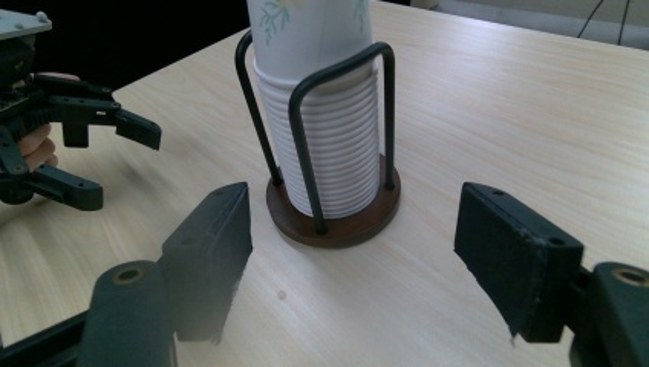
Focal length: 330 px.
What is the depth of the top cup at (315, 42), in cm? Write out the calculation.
Physical size ≈ 6.0 cm
Edge pixels: (253, 42), (371, 42)
Size in pixels = 371 - 253 = 118 px
Depth = focal length * physical size / size in pixels = 330 * 6.0 / 118 = 16.8 cm
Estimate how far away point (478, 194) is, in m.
0.09
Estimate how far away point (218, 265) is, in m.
0.07
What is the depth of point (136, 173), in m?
0.33
